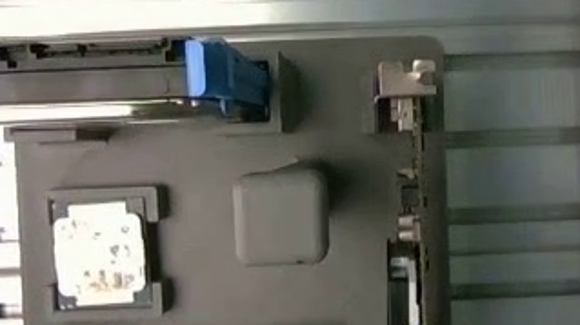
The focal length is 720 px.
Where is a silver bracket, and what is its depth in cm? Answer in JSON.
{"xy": [404, 88], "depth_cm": 24.7}
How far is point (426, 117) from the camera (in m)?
0.34
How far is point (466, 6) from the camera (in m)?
0.37
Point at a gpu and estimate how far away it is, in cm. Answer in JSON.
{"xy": [408, 227], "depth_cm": 29.7}
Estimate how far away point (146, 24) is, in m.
0.37
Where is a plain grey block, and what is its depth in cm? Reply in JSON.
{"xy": [279, 213], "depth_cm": 22.5}
